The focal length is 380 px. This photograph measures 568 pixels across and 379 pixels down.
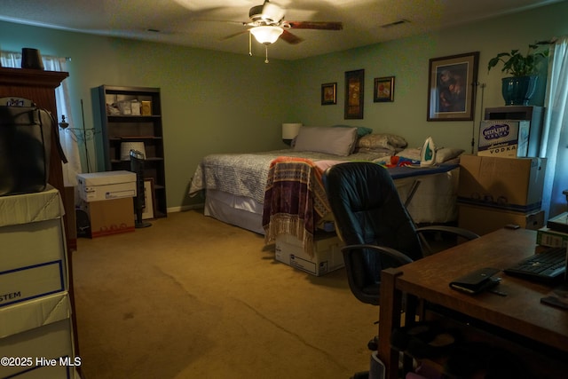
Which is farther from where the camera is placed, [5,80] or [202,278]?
[202,278]

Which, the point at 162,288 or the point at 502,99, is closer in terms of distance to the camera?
the point at 162,288

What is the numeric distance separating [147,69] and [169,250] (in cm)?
254

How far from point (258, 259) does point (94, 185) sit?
198 centimetres

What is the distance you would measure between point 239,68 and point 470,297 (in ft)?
17.1

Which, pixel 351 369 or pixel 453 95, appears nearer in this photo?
pixel 351 369

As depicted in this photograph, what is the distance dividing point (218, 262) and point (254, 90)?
332 centimetres

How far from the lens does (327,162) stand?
2.96m

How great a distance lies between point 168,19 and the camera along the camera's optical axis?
3.81m

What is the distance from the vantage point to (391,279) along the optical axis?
110cm

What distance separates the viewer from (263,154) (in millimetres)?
4715

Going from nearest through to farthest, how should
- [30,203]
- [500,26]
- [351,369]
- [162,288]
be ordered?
[30,203] → [351,369] → [162,288] → [500,26]

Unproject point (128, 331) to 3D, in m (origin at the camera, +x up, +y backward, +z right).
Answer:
(-0.82, -2.17, -0.90)

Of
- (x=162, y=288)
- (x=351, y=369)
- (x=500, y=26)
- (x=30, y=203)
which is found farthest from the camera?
(x=500, y=26)

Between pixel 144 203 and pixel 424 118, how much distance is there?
3.55 m

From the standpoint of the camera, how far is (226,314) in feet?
7.77

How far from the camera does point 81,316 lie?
233 cm

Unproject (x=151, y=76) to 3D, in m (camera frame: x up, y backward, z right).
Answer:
(1.46, -4.86, -1.71)

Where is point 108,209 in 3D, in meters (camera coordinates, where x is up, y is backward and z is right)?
(-0.21, -4.09, -1.91)

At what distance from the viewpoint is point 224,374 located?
1.79 m

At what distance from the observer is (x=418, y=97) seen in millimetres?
4520

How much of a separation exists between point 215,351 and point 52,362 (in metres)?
0.88

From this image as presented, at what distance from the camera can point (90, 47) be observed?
4418mm
